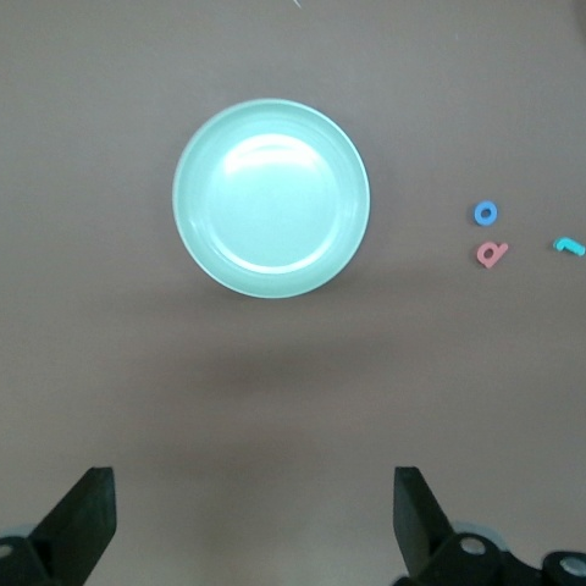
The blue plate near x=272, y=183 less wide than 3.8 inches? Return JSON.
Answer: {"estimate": false}
